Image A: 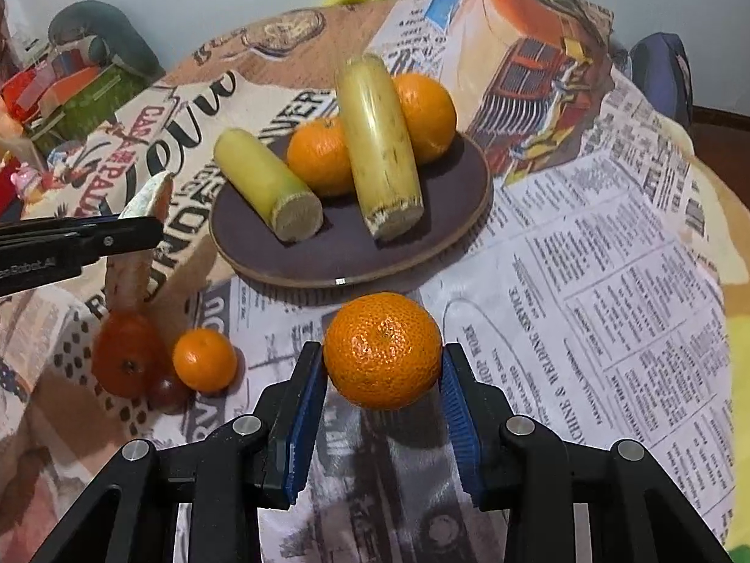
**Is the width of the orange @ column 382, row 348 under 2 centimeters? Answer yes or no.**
no

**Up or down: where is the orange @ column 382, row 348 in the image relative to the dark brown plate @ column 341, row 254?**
down

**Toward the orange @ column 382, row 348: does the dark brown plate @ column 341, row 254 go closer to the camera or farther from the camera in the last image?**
closer

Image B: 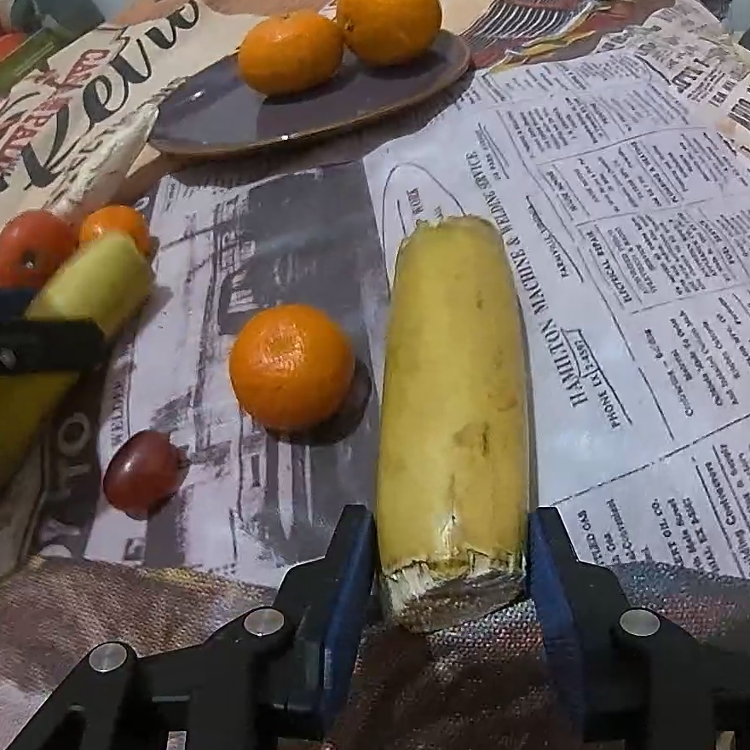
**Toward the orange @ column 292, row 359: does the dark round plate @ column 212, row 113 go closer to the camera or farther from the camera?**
closer

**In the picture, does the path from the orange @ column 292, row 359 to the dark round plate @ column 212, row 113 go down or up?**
up

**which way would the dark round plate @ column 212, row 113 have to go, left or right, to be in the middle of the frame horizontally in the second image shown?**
right

